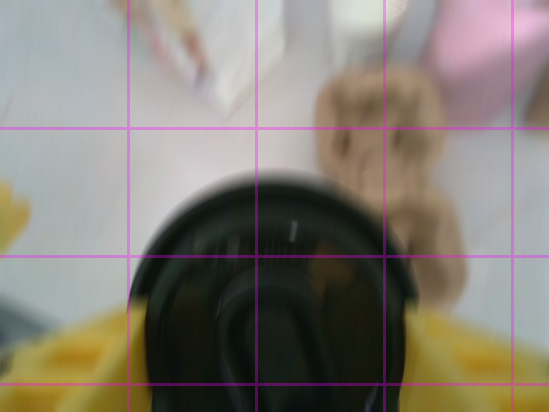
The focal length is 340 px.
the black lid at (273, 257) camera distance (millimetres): 84
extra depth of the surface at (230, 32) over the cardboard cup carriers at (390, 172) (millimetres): 53
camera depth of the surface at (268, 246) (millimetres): 84
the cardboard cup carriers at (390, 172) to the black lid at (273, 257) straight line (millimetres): 214
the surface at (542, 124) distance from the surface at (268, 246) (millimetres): 394
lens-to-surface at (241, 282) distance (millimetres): 83
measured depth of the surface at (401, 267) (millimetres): 95
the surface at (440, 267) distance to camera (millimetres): 255
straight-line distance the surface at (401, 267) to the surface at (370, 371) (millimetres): 29
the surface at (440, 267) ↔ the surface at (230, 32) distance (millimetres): 282
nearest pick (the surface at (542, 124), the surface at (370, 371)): surface at (370, 371)
